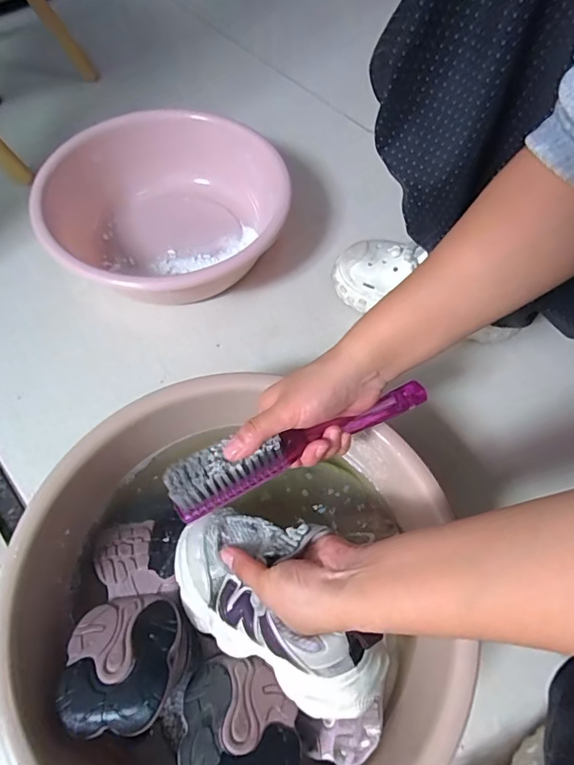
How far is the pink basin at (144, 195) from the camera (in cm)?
67.7
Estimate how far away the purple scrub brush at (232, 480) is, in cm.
37.6
